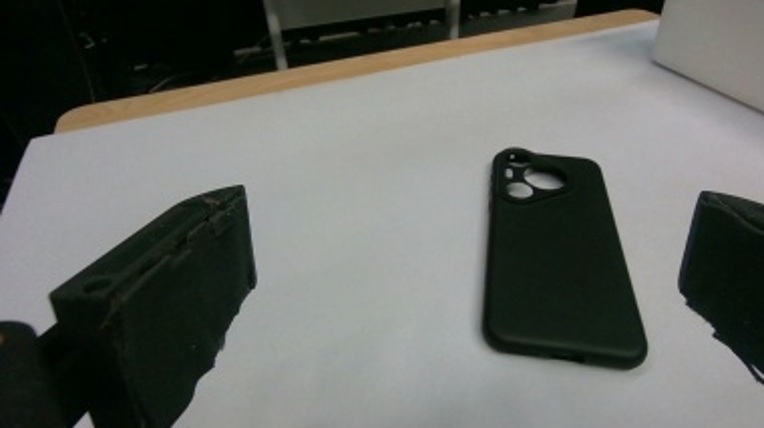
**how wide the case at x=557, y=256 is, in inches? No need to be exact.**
About 3 inches

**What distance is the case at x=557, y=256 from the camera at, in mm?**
About 244 millimetres

